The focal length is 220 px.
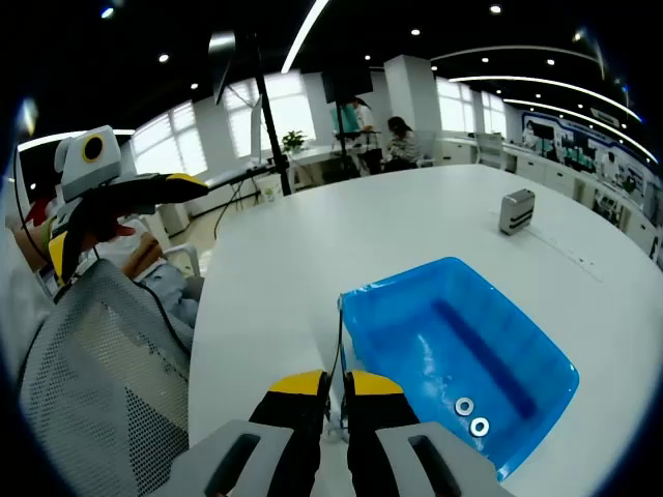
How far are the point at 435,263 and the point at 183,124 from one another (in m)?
4.638

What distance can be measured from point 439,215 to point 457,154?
3.036 metres

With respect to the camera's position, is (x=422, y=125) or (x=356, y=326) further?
(x=422, y=125)

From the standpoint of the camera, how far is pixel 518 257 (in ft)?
0.787

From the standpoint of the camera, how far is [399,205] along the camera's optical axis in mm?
445

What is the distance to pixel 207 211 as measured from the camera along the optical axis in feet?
12.338

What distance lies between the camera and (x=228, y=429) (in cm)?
4.7

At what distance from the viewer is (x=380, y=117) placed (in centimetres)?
371.9

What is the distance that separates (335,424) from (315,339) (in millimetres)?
86

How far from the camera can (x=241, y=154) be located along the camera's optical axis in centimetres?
345.5

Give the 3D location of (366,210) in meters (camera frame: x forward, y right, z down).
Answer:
(0.442, 0.066, -0.114)

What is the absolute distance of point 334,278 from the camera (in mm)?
273

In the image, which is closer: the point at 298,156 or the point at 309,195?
the point at 309,195

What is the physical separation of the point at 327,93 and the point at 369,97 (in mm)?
2840

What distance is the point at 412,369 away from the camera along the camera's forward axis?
0.502 feet

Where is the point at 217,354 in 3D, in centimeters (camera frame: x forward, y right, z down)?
(19.3, -12.3, 9.4)

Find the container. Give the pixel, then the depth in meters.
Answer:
[413,321], 0.191 meters

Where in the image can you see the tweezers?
(340, 343)

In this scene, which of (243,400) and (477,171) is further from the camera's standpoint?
(477,171)
